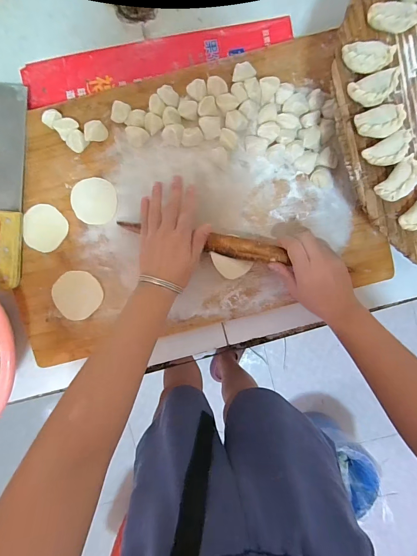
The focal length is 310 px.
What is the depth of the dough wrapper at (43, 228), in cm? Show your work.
Edge pixels: (45, 204), (45, 253)
Real span ≈ 7.3 cm
Span in the image = 253 - 204 = 49 px
Distance from the camera = focal length × real span / span in the image = 310 × 7.3 / 49 = 46.2 cm
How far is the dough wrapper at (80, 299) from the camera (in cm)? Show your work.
Edge pixels: (51, 296), (104, 296)
Real span ≈ 7.9 cm
Span in the image = 104 - 51 = 53 px
Distance from the camera = focal length × real span / span in the image = 310 × 7.9 / 53 = 46.2 cm
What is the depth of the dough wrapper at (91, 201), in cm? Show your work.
Edge pixels: (94, 177), (94, 225)
Real span ≈ 7.1 cm
Span in the image = 225 - 177 = 48 px
Distance from the camera = focal length × real span / span in the image = 310 × 7.1 / 48 = 45.9 cm
